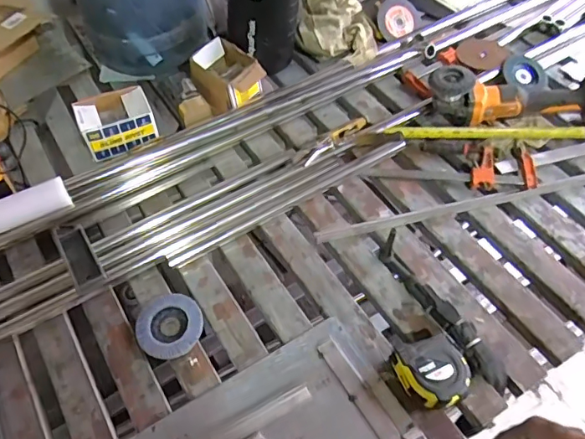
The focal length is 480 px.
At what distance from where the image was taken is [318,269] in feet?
2.50

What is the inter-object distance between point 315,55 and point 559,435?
0.84m

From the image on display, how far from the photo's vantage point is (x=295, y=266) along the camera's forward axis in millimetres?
772

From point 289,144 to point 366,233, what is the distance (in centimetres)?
23.0

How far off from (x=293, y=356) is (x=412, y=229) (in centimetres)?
28.8

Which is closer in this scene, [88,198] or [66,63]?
[88,198]

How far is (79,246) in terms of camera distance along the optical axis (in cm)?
77.4

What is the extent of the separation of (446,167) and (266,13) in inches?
17.55

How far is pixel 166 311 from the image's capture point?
2.322ft

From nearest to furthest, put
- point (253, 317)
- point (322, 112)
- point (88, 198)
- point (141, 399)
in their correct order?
point (141, 399)
point (253, 317)
point (88, 198)
point (322, 112)

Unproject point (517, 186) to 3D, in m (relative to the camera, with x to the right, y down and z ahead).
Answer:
(0.382, -0.056, 0.858)

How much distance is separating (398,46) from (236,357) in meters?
0.74

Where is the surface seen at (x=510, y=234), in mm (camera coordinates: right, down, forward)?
(347, 25, 801)

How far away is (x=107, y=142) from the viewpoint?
0.87 meters

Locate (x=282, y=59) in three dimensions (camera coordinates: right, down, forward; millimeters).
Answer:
(-21, -330, 1006)

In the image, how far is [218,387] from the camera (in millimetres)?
660

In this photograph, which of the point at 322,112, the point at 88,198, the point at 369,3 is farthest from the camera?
the point at 369,3

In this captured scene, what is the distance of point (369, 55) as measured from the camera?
3.329 feet

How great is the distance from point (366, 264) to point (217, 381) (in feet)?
0.96

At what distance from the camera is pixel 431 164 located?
898 millimetres

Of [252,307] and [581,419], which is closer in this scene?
[252,307]

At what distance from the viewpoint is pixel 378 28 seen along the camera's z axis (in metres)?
1.05

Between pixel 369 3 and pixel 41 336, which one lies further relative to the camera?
pixel 369 3
